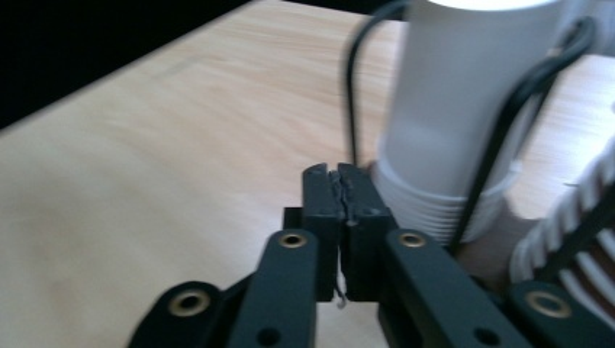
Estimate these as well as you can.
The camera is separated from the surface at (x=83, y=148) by 32 centimeters.
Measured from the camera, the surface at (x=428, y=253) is 6 centimeters away.
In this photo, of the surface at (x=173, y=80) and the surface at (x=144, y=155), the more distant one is the surface at (x=173, y=80).
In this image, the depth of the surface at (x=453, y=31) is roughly 11 centimeters.
